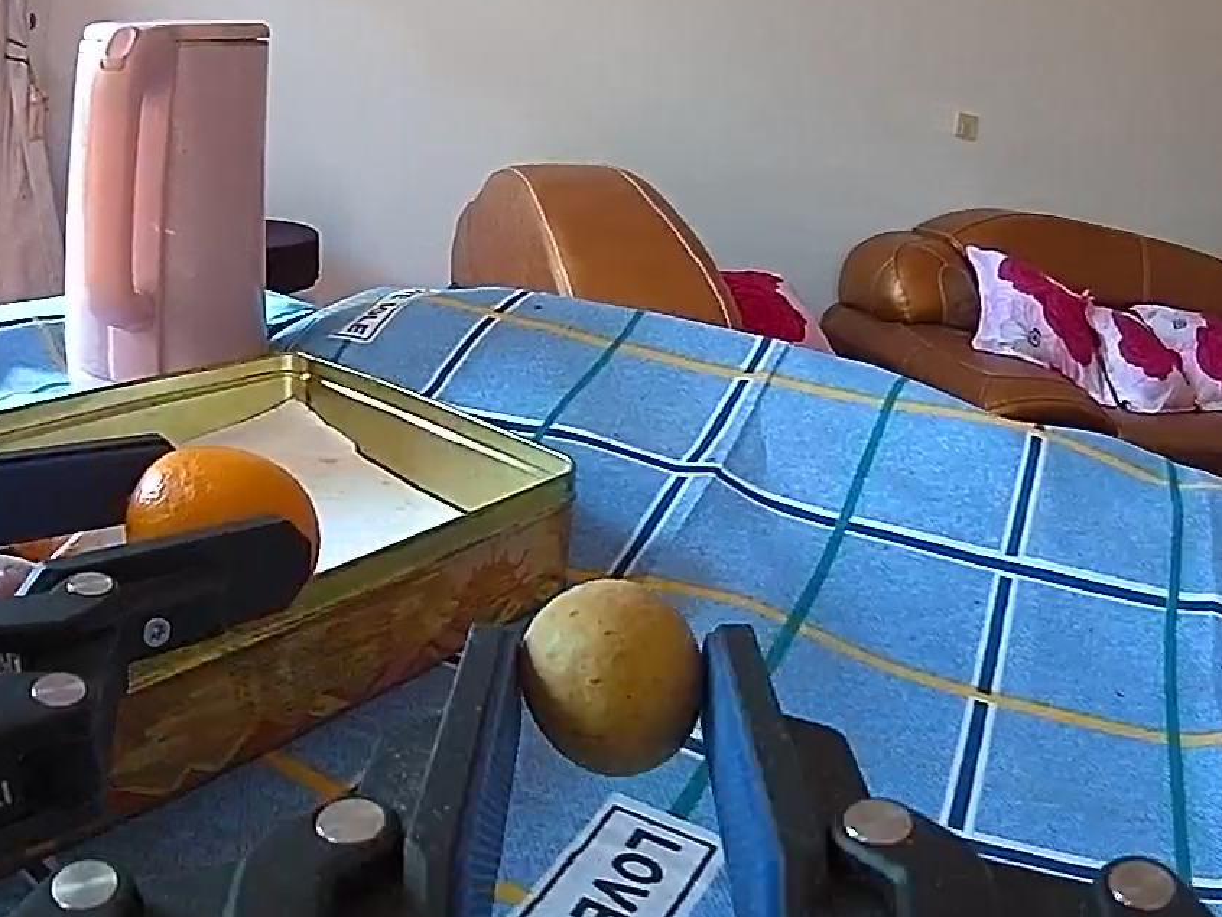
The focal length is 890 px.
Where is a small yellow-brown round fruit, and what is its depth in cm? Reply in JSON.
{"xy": [611, 682], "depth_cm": 11.0}
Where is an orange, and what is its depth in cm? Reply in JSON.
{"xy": [202, 487], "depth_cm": 15.8}
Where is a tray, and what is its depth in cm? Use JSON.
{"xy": [202, 708], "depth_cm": 21.6}
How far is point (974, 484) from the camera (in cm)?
38.6
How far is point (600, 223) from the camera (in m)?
1.470
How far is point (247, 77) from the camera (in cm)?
47.2
